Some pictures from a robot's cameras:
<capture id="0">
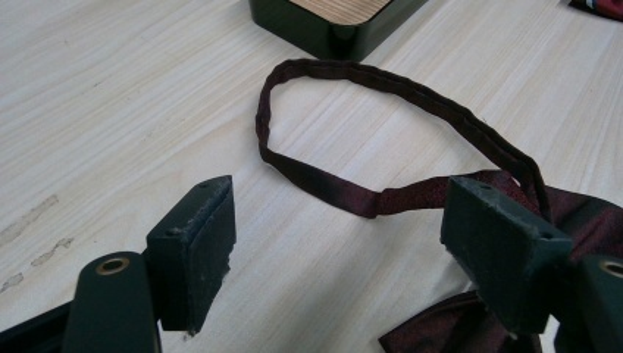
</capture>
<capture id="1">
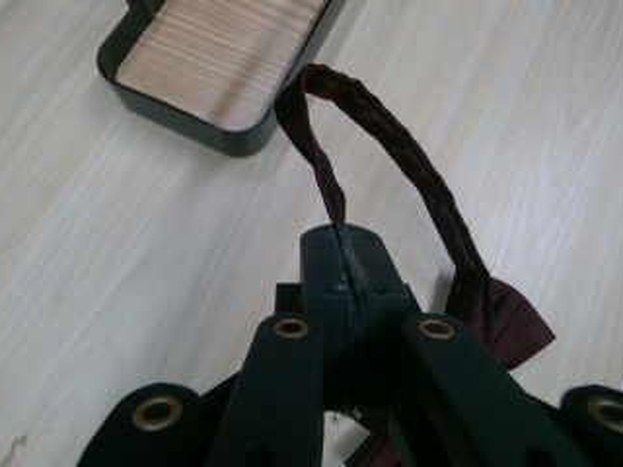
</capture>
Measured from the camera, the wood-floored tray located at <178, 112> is 8 inches away.
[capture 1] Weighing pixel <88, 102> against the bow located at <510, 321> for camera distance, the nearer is the bow located at <510, 321>.
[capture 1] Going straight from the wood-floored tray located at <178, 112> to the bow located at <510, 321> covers 8 inches.
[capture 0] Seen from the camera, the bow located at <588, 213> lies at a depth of 6 inches.
